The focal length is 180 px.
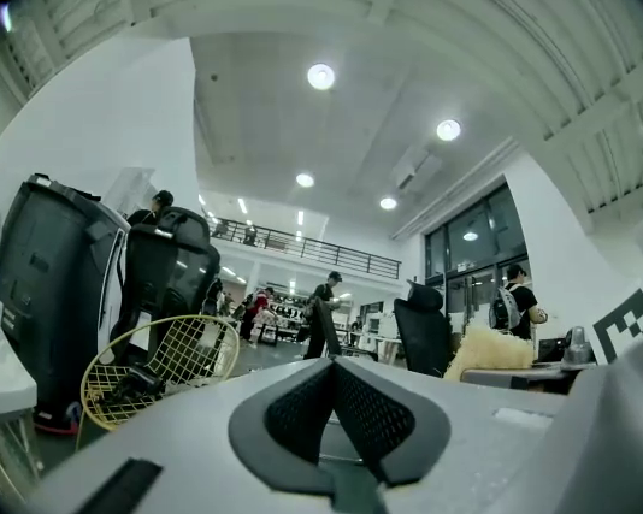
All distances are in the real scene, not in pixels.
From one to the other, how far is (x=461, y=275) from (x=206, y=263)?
5051 mm

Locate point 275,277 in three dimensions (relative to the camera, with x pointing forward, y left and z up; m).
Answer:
(5.742, 1.489, -0.650)

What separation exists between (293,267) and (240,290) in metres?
1.84

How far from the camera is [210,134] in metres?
4.78

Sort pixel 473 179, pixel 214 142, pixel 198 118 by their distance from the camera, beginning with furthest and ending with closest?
pixel 214 142
pixel 198 118
pixel 473 179

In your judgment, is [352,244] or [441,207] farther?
[352,244]

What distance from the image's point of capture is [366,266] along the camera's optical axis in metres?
5.98

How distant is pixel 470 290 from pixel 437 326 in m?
3.73

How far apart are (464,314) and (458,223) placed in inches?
100.84

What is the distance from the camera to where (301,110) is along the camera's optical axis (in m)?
4.00

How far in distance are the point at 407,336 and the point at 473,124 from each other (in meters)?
4.92

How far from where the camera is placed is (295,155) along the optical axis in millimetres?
5284

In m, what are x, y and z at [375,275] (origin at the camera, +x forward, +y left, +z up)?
(5.775, -1.752, -0.588)

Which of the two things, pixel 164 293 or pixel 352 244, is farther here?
pixel 352 244

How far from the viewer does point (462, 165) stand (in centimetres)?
375.1

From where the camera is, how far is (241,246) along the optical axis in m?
5.62

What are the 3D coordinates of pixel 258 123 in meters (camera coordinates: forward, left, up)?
(4.457, 1.819, 3.799)

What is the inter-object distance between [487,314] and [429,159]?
153.82 inches

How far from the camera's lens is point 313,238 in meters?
6.46

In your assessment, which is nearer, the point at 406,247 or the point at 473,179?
the point at 473,179

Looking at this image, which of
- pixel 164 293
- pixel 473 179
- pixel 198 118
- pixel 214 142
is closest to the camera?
pixel 164 293

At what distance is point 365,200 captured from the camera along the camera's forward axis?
20.368 feet

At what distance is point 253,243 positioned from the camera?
6023 millimetres
